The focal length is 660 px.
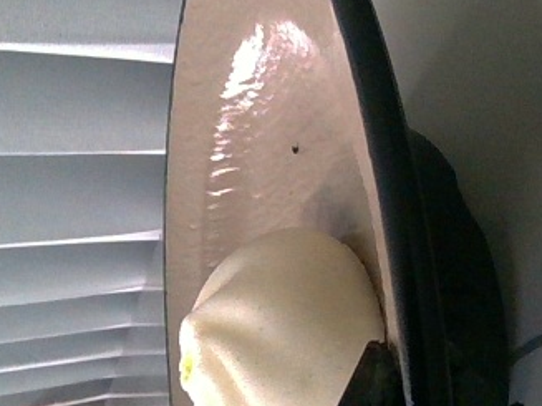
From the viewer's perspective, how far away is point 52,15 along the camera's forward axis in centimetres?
35.0

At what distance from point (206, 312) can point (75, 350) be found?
891 mm

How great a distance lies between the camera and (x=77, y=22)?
0.354 m

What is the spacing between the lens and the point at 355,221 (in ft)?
0.483

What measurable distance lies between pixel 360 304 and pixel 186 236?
5.18 inches

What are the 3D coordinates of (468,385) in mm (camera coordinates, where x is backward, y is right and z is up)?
(-82, 25, -23)

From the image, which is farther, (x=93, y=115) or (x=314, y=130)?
(x=93, y=115)

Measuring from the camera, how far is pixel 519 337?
0.133m

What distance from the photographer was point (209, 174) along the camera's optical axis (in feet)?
0.772

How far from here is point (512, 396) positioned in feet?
0.442

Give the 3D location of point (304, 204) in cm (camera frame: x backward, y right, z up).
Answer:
(-17.8, 0.9, -0.1)

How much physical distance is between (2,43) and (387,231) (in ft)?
1.069

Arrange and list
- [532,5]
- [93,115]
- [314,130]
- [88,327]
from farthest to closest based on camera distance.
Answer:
[88,327], [93,115], [314,130], [532,5]

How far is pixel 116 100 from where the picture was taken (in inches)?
18.08

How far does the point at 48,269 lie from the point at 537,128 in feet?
2.103

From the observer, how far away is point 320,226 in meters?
0.170

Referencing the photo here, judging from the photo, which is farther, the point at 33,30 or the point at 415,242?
the point at 33,30
